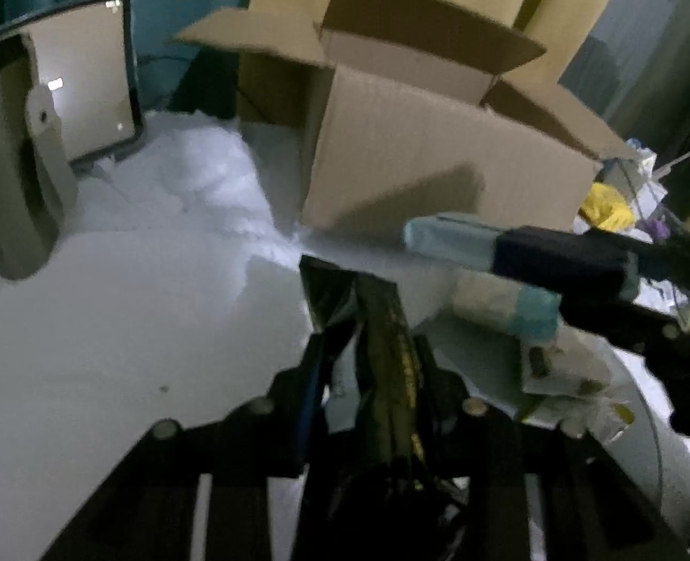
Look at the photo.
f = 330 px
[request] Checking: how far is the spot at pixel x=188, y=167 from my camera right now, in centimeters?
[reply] I'd estimate 26.4 centimeters.
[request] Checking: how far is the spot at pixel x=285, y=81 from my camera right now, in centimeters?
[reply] I'd estimate 33.8 centimeters.
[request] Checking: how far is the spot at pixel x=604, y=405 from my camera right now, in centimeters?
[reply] I'd estimate 20.3 centimeters.
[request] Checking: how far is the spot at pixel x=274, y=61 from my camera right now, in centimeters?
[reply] I'd estimate 31.9 centimeters.
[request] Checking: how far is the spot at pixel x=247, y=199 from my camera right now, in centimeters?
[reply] I'd estimate 26.1 centimeters.
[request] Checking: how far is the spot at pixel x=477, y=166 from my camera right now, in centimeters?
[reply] I'd estimate 21.3 centimeters.
